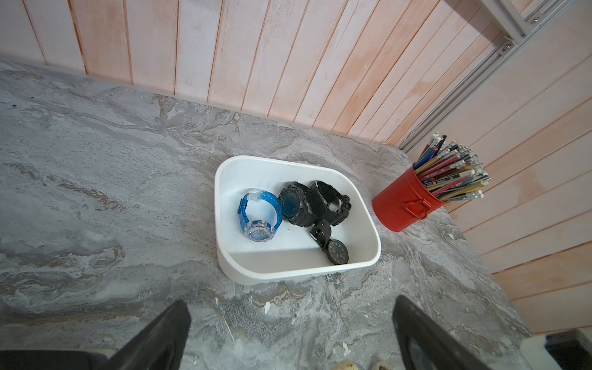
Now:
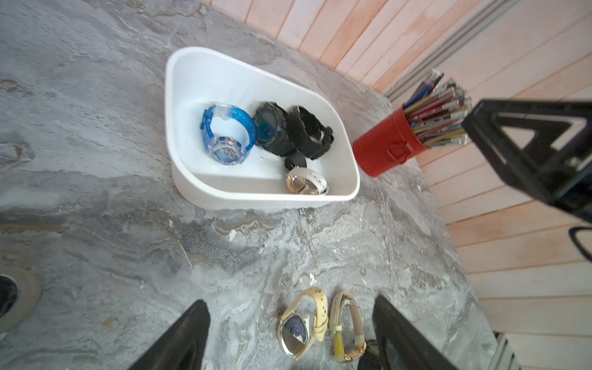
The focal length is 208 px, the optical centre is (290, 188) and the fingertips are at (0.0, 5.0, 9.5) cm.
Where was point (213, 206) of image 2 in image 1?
[250, 282]
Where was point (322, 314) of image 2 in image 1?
out of view
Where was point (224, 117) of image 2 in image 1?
[255, 200]
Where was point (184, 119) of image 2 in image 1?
[225, 207]
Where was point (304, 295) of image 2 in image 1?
[338, 368]
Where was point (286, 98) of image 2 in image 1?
[305, 176]
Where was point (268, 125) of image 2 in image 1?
[292, 202]
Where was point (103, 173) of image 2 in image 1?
[168, 262]
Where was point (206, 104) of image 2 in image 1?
[241, 193]
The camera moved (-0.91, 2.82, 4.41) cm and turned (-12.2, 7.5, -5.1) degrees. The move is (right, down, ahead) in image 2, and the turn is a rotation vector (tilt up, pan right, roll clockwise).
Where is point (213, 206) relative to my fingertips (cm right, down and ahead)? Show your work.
In image 1: (250, 282)
Lens distortion: small, but non-square pixels can throw off triangulation
Depth by eye ≈ 20.1 cm
Right of the camera ≈ -7.5 cm
Down from the camera ≈ 1.6 cm
Offset = (right, down, depth) - fingertips = (-7.5, 1.6, 20.1) - (0.0, 5.0, 9.5) = (-7.5, -3.4, 10.6) cm
Would closing now pinch that exact spot? no
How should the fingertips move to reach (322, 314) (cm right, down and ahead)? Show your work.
In image 1: out of view, so can't triangulate
Depth by eye ≈ 18.3 cm
Right of the camera ≈ 2.8 cm
Down from the camera ≈ 10.4 cm
Offset = (right, down, depth) - fingertips = (2.8, 10.4, 18.3) - (0.0, 5.0, 9.5) = (2.8, 5.4, 8.8) cm
Would closing now pinch that exact spot? no
